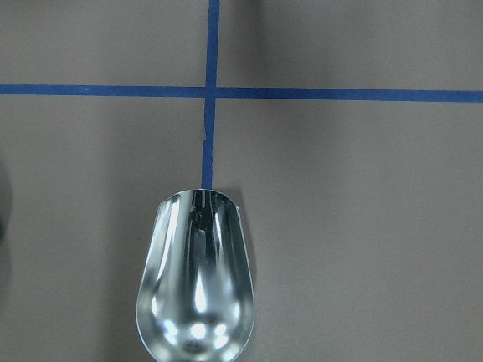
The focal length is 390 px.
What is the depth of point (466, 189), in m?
0.336
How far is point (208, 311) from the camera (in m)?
0.324
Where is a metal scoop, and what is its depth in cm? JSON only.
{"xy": [195, 299], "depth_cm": 32.5}
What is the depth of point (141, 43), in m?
0.367
